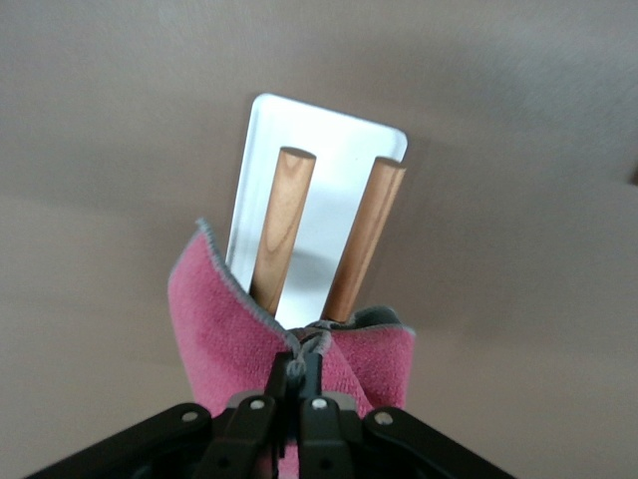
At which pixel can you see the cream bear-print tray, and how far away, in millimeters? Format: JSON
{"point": null, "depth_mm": null}
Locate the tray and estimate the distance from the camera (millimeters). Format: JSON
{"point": [329, 150], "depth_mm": 269}
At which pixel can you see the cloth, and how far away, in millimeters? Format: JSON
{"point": [214, 318], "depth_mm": 173}
